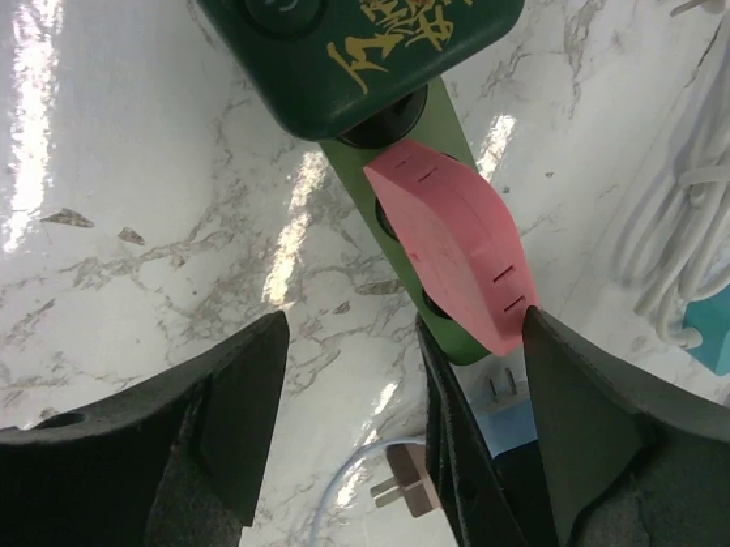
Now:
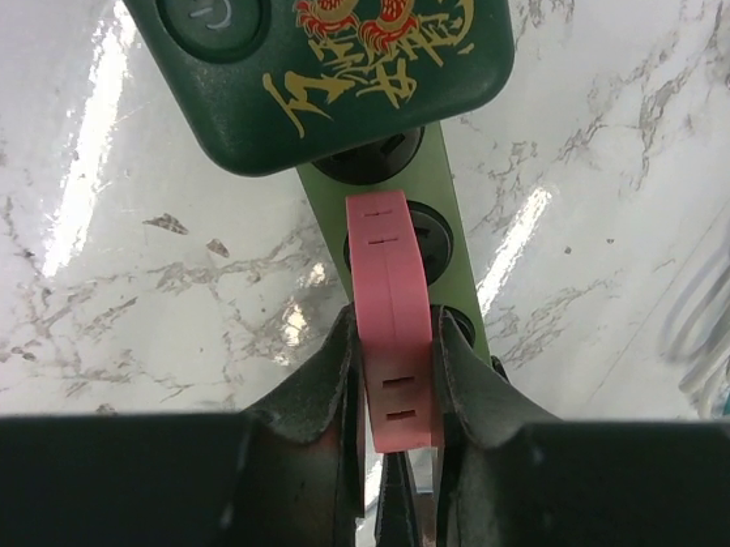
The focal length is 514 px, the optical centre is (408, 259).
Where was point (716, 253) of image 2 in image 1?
[660, 173]
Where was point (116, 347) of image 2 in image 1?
[45, 352]
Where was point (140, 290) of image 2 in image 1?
[56, 291]
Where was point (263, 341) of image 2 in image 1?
[201, 323]
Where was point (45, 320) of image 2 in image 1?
out of view
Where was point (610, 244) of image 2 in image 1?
[549, 178]
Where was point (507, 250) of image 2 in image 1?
hidden
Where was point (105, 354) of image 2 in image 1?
[34, 360]
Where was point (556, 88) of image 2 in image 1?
hidden
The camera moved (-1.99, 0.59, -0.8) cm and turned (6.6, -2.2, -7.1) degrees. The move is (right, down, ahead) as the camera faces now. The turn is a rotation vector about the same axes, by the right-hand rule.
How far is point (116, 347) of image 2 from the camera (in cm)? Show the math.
Same point in image 1: (45, 352)
Lens distortion: small
Corrected for the turn = (45, 352) rotated by (-6.6, 2.2, 7.1) degrees = (54, 366)
Shift in x = 54 - 116 = -62 px
Pixels from centre = 54 - 408 = -354 px
Depth = (focal length × move right - pixels from centre × move ahead) / shift = (514 × (-1.99) - (-354) × (-0.8)) / (-62) = (-1022.86 - 283.2) / (-62) = -1306.06 / (-62) = 21.1 cm
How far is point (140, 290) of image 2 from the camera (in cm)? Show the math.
Same point in image 1: (56, 291)
Lens distortion: small
Corrected for the turn = (56, 291) rotated by (-6.6, 2.2, 7.1) degrees = (76, 307)
Shift in x = 76 - 140 = -64 px
Pixels from centre = 76 - 408 = -332 px
Depth = (focal length × move right - pixels from centre × move ahead) / shift = (514 × (-1.99) - (-332) × (-0.8)) / (-64) = (-1022.86 - 265.6) / (-64) = -1288.46 / (-64) = 20.1 cm
